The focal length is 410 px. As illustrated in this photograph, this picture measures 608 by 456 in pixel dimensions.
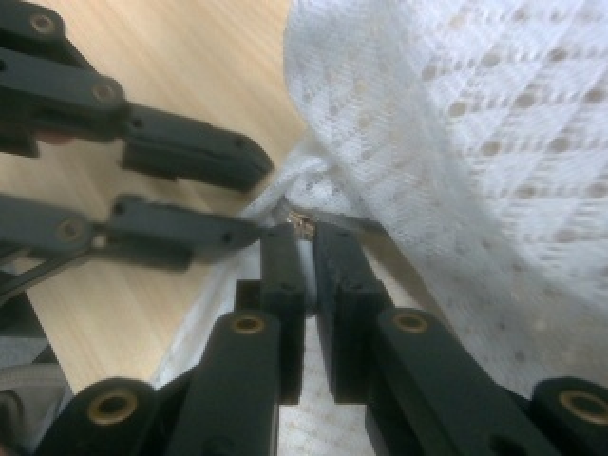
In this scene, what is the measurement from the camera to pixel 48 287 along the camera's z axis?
0.521 ft

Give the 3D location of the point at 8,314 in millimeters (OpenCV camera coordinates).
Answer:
(-244, 72, 318)

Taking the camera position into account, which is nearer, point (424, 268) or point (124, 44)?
point (424, 268)

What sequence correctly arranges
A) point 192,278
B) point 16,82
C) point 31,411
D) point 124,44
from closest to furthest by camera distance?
point 16,82
point 192,278
point 124,44
point 31,411

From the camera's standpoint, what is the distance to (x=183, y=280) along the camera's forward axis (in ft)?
0.459

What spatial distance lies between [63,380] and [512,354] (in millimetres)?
312

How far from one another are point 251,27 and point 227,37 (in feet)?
0.033

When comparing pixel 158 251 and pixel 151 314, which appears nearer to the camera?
pixel 158 251

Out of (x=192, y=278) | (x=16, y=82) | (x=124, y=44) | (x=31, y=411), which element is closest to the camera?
(x=16, y=82)

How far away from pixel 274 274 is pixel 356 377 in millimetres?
24

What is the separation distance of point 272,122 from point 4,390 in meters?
0.288

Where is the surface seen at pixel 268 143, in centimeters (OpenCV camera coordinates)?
(-1.2, -2.8, 13.9)

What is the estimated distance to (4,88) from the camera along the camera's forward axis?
0.089m

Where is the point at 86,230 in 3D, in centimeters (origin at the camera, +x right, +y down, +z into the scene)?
(-5.0, 0.1, 9.0)

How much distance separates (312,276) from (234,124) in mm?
75

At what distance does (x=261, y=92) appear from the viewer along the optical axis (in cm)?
14.3

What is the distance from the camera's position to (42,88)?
0.306 ft

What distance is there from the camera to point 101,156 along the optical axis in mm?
162

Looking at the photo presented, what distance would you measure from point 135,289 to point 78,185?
5.4cm

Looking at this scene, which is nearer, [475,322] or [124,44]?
[475,322]

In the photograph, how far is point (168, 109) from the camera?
6.10 inches

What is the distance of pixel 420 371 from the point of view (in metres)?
0.058

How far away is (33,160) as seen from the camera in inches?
6.85
